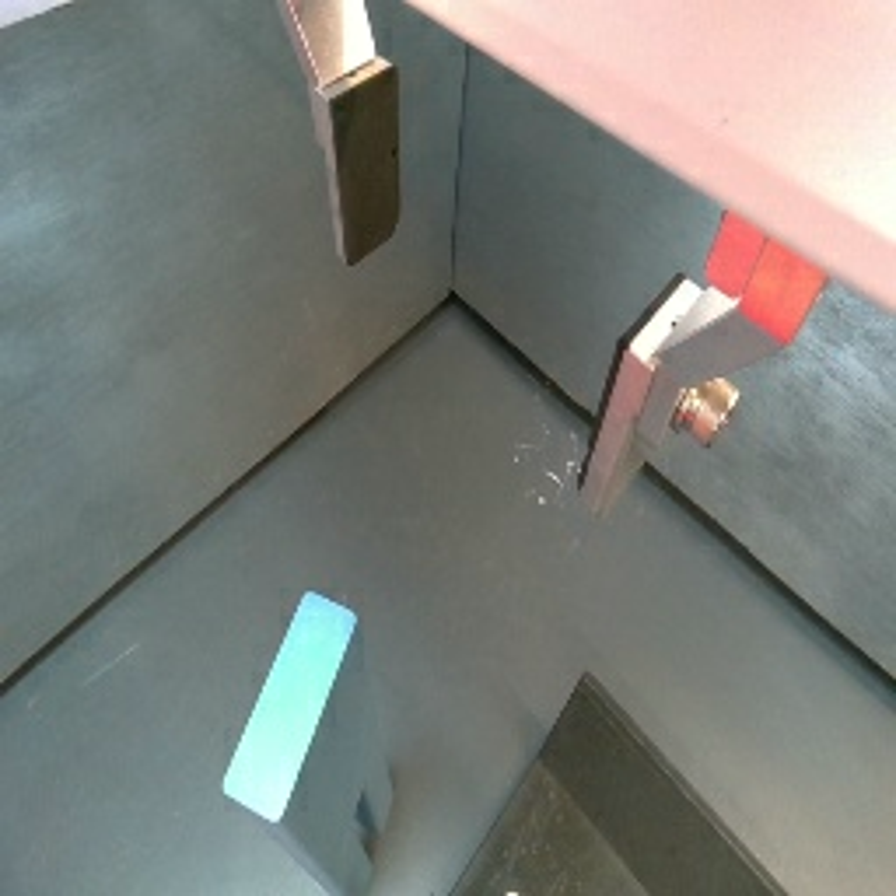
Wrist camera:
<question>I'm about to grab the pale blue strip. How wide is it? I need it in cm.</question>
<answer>Approximately 1.5 centimeters</answer>
